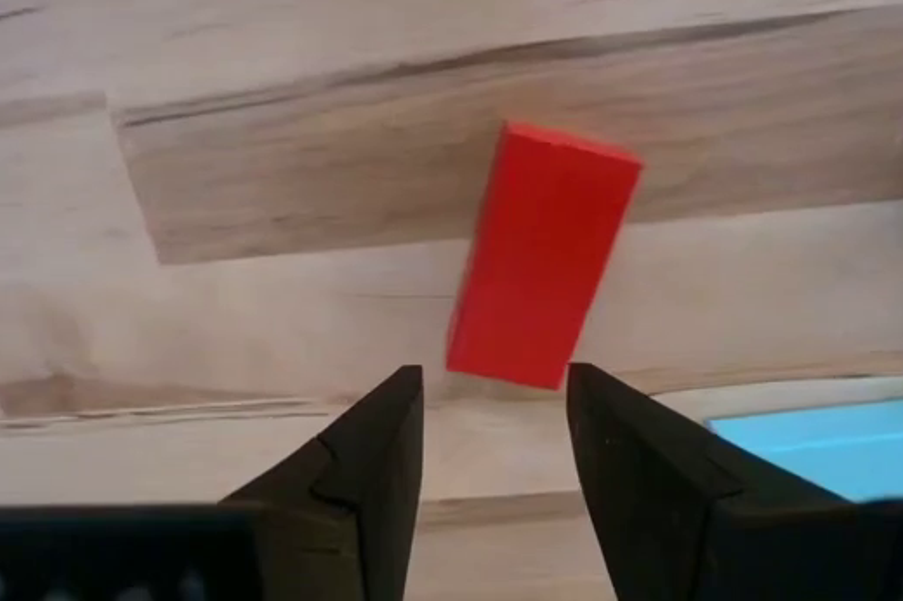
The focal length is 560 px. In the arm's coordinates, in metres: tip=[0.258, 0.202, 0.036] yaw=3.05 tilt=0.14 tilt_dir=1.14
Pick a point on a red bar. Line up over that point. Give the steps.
Red bar: pixel (542, 252)
Where the gripper would land: (499, 302)
Offset right in the picture ≈ 0.010 m
Offset up in the picture ≈ 0.013 m
Picture right, in the arm's axes = (cos(yaw), sin(yaw)) = (cos(3.05), sin(3.05)) = (-0.996, 0.091)
Picture up, in the arm's axes = (-sin(yaw), cos(yaw)) = (-0.091, -0.996)
Move = offset right · picture right + offset up · picture up = 0.010 · (-0.996, 0.091) + 0.013 · (-0.091, -0.996) = (-0.011, -0.012) m
Goal = tip + move = (0.258, 0.202) + (-0.011, -0.012) = (0.247, 0.190) m
Length of the move = √((-0.011)² + (-0.012)²) = 0.016 m
Already lined up (within 0.02 m)? 0.016 < 0.02, so yes
